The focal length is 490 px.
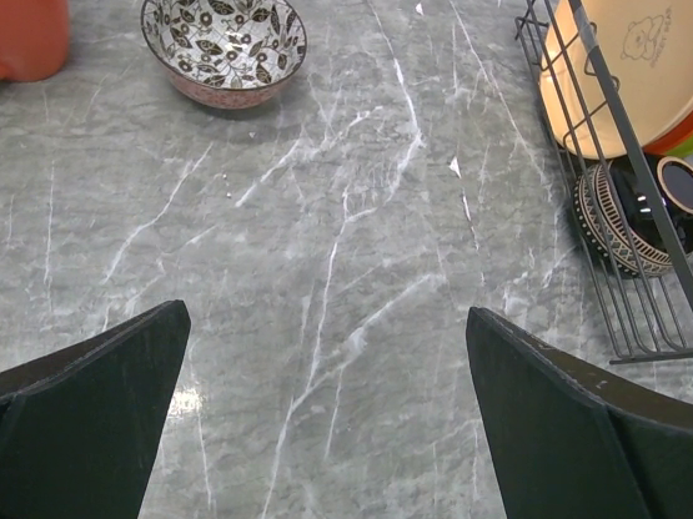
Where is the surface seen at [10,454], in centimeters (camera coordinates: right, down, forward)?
(-5.0, 2.9, 7.2)

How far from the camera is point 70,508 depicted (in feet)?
0.290

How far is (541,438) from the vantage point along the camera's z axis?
0.304 feet

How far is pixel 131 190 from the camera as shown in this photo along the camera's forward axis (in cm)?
34.1

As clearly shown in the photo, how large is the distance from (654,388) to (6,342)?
1.544 feet

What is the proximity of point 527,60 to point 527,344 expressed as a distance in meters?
0.504

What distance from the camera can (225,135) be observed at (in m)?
0.381

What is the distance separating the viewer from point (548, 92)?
0.479 m

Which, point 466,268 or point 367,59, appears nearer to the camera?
point 466,268

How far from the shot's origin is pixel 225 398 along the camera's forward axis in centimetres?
30.4

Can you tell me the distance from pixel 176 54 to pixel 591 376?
38.0 cm

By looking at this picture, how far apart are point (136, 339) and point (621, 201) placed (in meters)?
0.389

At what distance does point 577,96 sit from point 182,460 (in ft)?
1.432

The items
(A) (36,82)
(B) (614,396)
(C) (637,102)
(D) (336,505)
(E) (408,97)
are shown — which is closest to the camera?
(B) (614,396)

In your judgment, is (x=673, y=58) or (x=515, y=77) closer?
(x=673, y=58)

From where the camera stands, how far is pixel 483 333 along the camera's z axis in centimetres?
13.2

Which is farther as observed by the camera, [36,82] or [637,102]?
[637,102]

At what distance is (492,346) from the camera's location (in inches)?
4.88

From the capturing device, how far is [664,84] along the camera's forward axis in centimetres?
37.9

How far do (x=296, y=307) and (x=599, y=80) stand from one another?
11.63 inches

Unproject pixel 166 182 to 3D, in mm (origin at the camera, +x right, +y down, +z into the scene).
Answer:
(-129, -55, 351)

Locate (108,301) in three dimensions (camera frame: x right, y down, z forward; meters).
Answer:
(-0.151, 0.026, 0.307)

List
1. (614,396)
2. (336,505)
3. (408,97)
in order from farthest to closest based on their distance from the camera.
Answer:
(408,97), (336,505), (614,396)
